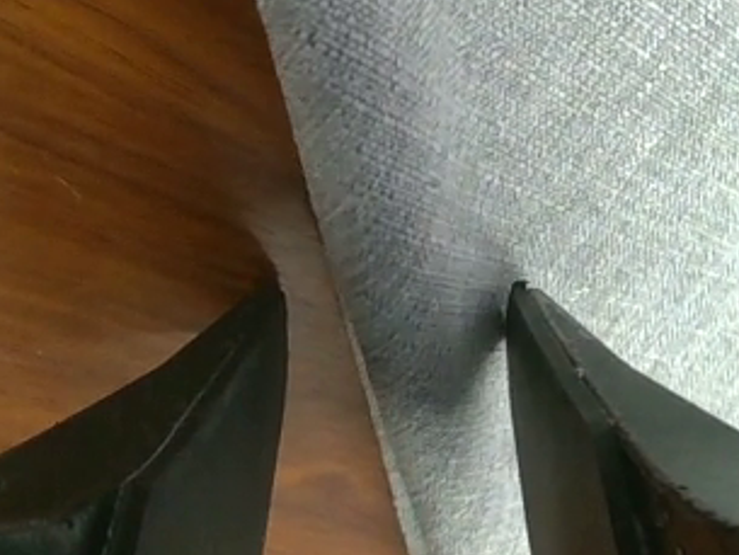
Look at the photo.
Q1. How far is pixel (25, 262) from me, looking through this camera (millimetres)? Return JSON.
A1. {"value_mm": 137}

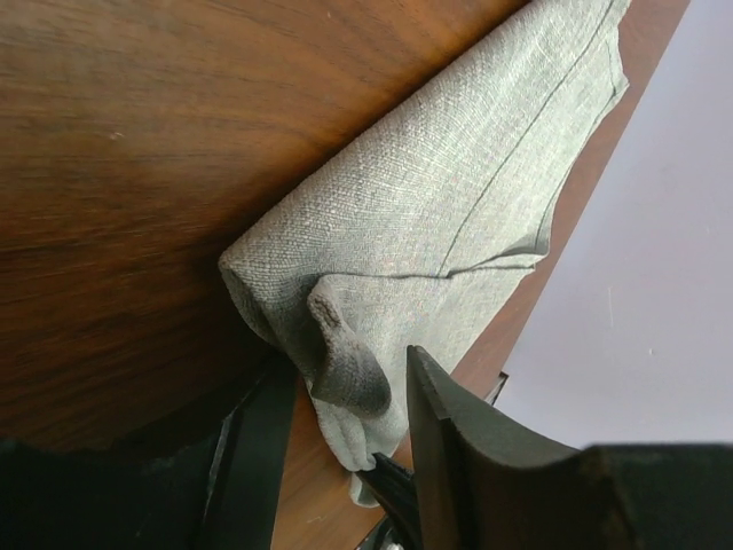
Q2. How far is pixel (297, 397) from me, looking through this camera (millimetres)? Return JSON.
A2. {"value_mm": 177}

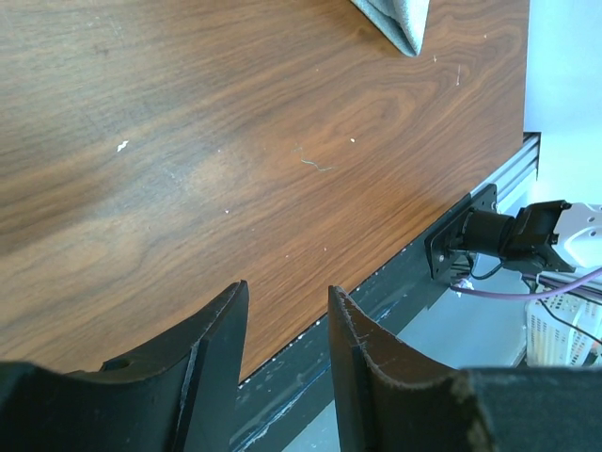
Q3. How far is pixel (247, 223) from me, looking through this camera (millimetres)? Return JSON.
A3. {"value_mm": 303}

